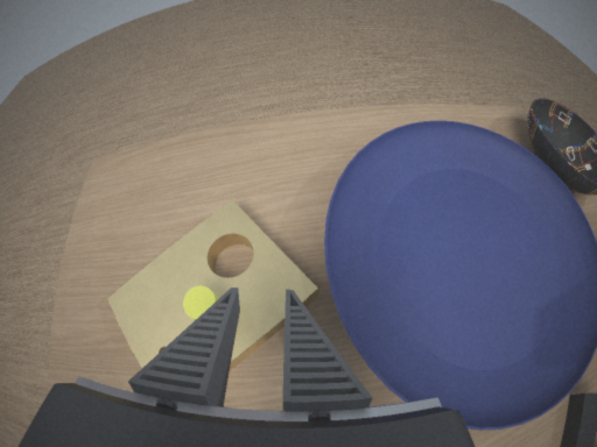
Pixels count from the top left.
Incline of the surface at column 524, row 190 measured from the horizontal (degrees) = 21
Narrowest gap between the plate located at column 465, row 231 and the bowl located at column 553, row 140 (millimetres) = 10
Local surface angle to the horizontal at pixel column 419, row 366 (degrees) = 23
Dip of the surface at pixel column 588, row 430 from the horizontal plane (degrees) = 0
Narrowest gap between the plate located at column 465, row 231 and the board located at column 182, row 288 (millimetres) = 11
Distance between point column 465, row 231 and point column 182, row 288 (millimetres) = 229
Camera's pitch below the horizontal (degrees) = 59
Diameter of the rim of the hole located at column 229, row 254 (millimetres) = 35
